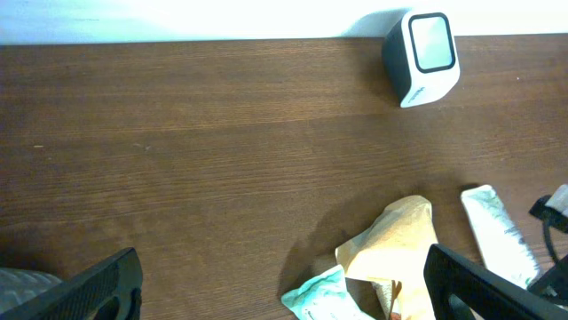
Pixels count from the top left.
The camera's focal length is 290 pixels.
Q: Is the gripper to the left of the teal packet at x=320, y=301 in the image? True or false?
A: True
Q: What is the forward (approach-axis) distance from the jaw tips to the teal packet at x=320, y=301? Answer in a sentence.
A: In the gripper's forward direction, the gap from the tips to the teal packet at x=320, y=301 measures 148 millimetres.
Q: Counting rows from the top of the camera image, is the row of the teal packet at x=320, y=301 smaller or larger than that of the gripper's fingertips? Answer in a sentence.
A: The row number is larger for the teal packet at x=320, y=301.
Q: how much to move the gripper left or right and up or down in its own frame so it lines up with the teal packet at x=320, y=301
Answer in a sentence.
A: To center the teal packet at x=320, y=301 on the tool axis, the gripper moves 41 millimetres right and 210 millimetres down.
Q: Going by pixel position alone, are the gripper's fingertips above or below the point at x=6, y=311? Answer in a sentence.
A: In the image, the gripper's fingertips are above the point at x=6, y=311.
